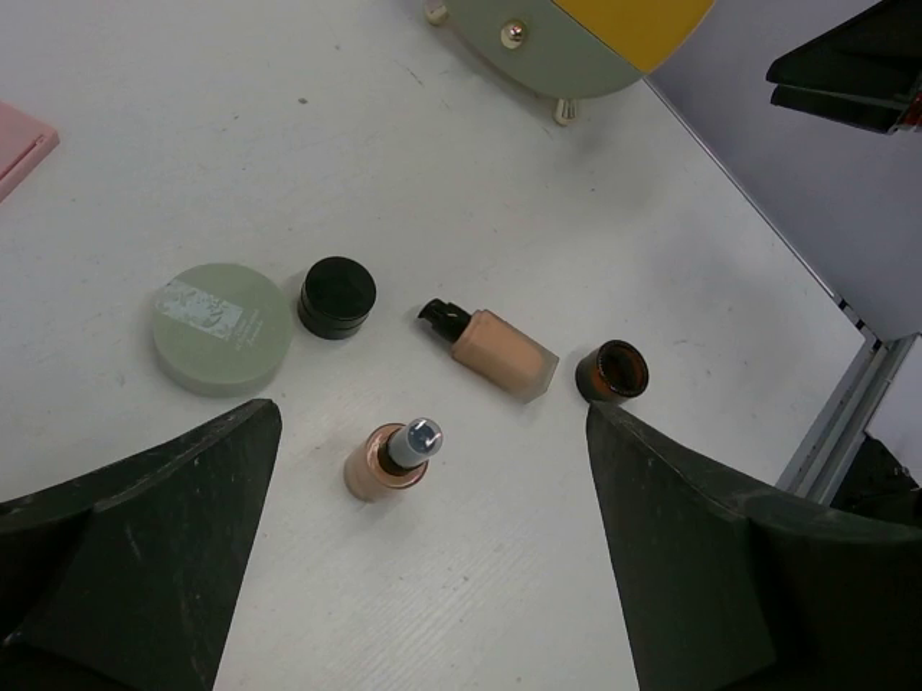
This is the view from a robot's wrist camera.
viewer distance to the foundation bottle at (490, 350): 38.3cm
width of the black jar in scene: 4.4cm
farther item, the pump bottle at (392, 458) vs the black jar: the black jar
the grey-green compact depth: 32.0cm
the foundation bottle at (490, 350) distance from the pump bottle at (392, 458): 12.2cm
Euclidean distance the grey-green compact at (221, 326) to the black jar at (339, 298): 7.1cm
